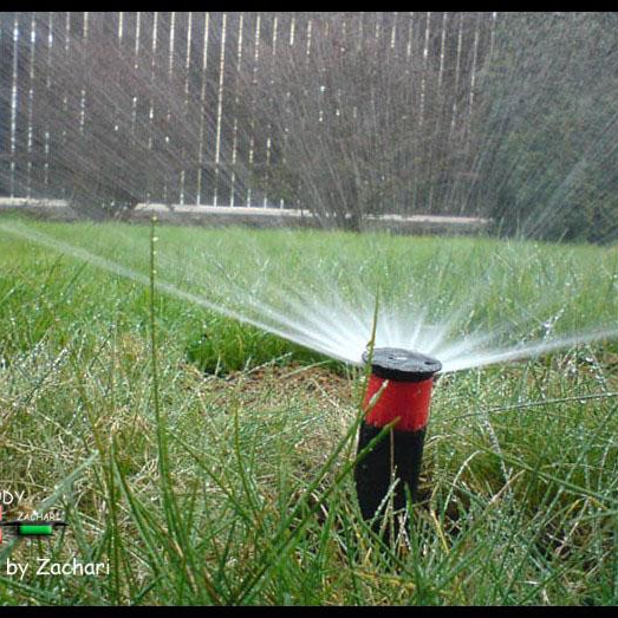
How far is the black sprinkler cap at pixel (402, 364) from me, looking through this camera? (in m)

0.539 m

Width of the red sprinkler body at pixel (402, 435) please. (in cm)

3.8 cm

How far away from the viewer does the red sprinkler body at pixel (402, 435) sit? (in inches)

21.9 in

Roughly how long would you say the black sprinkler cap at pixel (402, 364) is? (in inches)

1.9 in

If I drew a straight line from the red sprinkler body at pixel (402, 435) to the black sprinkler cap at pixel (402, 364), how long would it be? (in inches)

1.9 in

